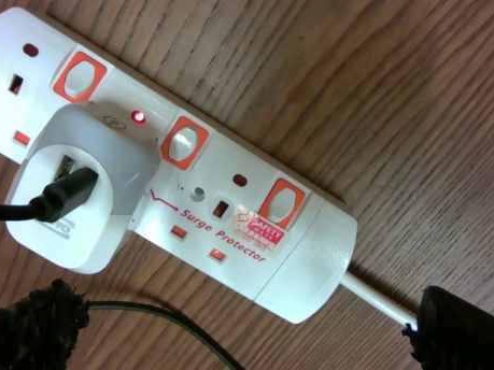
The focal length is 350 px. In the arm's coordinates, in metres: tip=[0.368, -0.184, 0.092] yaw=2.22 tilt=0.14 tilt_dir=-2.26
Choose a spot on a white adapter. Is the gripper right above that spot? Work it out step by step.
White adapter: at (82, 203)
Going straight down, the gripper lands at: (256, 204)
Error right in the picture ≈ -0.065 m
Error up in the picture ≈ 0.013 m
Picture right, in the arm's axes = (cos(yaw), sin(yaw)) = (cos(2.22), sin(2.22)) = (-0.605, 0.797)
Picture up, in the arm's axes = (-sin(yaw), cos(yaw)) = (-0.797, -0.605)
Move = error right × picture right + error up × picture up = -0.065 × (-0.605, 0.797) + 0.013 × (-0.797, -0.605) = (0.029, -0.060) m
Goal = tip + move = (0.368, -0.184) + (0.029, -0.060) = (0.397, -0.244) m
Length of the move = √(0.029² + (-0.060)²) = 0.067 m
Lined up (within 0.02 m)? 0.067 ≥ 0.02, so no
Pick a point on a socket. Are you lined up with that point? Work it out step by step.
Socket: at (265, 213)
Going straight down, the gripper lands at: (256, 204)
Error right in the picture ≈ 0.003 m
Error up in the picture ≈ -0.004 m
Picture right, in the arm's axes = (cos(yaw), sin(yaw)) = (cos(2.22), sin(2.22)) = (-0.605, 0.797)
Picture up, in the arm's axes = (-sin(yaw), cos(yaw)) = (-0.797, -0.605)
Move = error right × picture right + error up × picture up = 0.003 × (-0.605, 0.797) + (-0.004) × (-0.797, -0.605) = (0.001, 0.005) m
Goal = tip + move = (0.368, -0.184) + (0.001, 0.005) = (0.369, -0.179) m
Length of the move = √(0.001² + 0.005²) = 0.005 m
Lined up (within 0.02 m)? 0.005 < 0.02, so yes
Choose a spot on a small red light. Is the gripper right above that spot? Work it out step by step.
Small red light: at (138, 117)
Going straight down, the gripper lands at: (256, 204)
Error right in the picture ≈ -0.055 m
Error up in the picture ≈ 0.040 m
Picture right, in the arm's axes = (cos(yaw), sin(yaw)) = (cos(2.22), sin(2.22)) = (-0.605, 0.797)
Picture up, in the arm's axes = (-sin(yaw), cos(yaw)) = (-0.797, -0.605)
Move = error right × picture right + error up × picture up = -0.055 × (-0.605, 0.797) + 0.040 × (-0.797, -0.605) = (0.001, -0.068) m
Goal = tip + move = (0.368, -0.184) + (0.001, -0.068) = (0.369, -0.252) m
Length of the move = √(0.001² + (-0.068)²) = 0.068 m
Lined up (within 0.02 m)? 0.068 ≥ 0.02, so no
